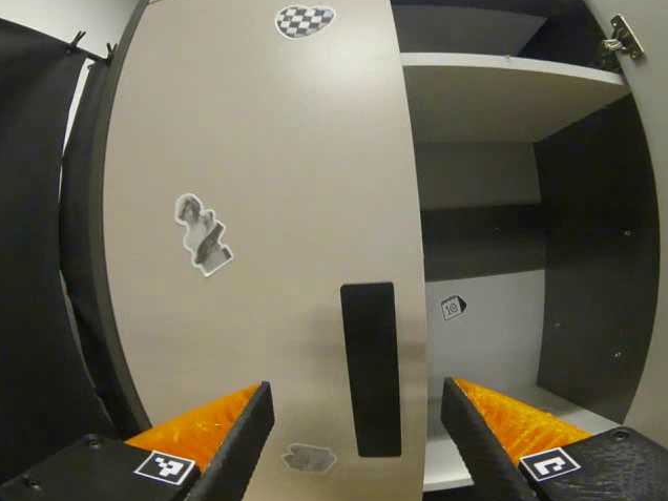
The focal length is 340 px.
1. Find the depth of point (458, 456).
31.9 centimeters
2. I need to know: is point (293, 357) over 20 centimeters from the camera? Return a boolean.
true
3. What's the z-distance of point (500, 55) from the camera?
42.8 centimeters
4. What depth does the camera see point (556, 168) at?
42.4 centimeters
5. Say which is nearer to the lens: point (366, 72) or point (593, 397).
point (366, 72)
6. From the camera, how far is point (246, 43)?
22.9 centimeters
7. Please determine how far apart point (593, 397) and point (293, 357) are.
42.6 centimeters
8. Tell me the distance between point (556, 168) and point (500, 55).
24.4 centimeters
